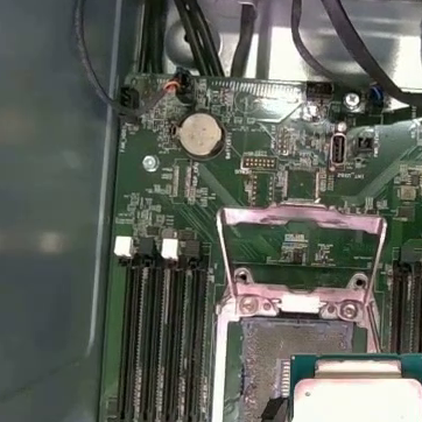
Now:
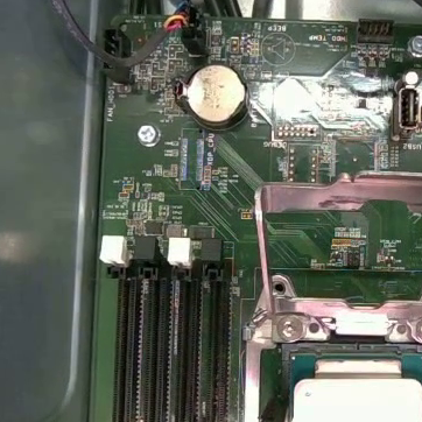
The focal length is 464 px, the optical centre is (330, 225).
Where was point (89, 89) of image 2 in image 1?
[108, 128]
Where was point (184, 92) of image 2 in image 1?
[177, 133]
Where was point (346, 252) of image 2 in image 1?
[293, 252]
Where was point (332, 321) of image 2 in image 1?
[279, 301]
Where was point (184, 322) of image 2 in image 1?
[173, 300]
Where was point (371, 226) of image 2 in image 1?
[311, 234]
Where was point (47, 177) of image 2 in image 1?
[79, 195]
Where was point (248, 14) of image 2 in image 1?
[228, 69]
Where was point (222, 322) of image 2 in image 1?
[200, 300]
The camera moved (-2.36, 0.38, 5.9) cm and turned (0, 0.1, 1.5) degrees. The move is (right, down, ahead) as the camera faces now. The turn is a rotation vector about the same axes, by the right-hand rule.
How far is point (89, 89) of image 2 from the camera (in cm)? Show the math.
In image 1: (108, 128)
Lens distortion: small
Without the rotation = (108, 128) rotated by (0, -0.1, -1.5) degrees = (105, 134)
Shift in y = 134 − 89 = 45 px
Pixels from centre = 134 − 225 = -91 px
Depth = (focal length × move down − pixels from centre × move ahead) ÷ shift = (464 × 0.38 − (-91) × 5.9) ÷ 45 = (176.32 − (-536.9)) ÷ 45 = 713.22 ÷ 45 = 15.8 cm
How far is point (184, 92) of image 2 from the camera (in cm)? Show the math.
In image 1: (177, 133)
Lens distortion: small
Without the rotation = (177, 133) rotated by (0, -0.1, -1.5) degrees = (174, 137)
Shift in y = 137 − 92 = 45 px
Pixels from centre = 137 − 225 = -88 px
Depth = (focal length × move down − pixels from centre × move ahead) ÷ shift = (464 × 0.38 − (-88) × 5.9) ÷ 45 = (176.32 − (-519.2)) ÷ 45 = 695.52 ÷ 45 = 15.5 cm
